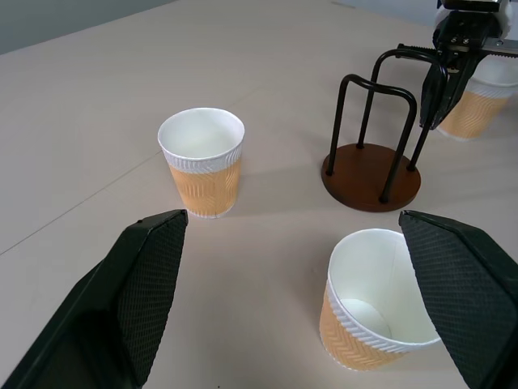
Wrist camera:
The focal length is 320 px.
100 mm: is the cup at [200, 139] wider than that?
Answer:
No
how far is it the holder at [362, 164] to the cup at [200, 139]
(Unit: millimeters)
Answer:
The distance is about 183 mm.
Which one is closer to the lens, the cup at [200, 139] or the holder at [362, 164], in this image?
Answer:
The cup is the nearer one.
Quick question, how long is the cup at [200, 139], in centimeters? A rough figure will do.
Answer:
10 cm end to end.
